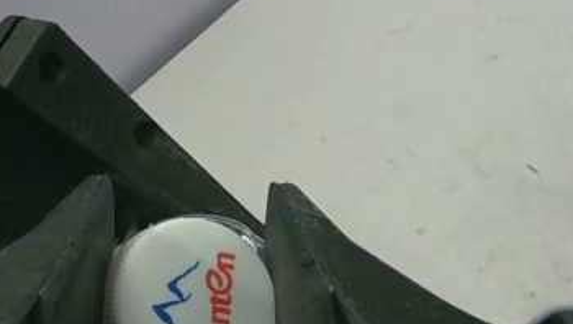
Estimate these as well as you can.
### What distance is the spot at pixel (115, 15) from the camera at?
0.765 meters

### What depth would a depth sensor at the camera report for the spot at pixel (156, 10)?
0.800 meters

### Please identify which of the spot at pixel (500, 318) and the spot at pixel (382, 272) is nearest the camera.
the spot at pixel (382, 272)

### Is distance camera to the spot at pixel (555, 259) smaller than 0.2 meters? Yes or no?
no

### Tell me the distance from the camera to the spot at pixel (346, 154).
0.707 meters

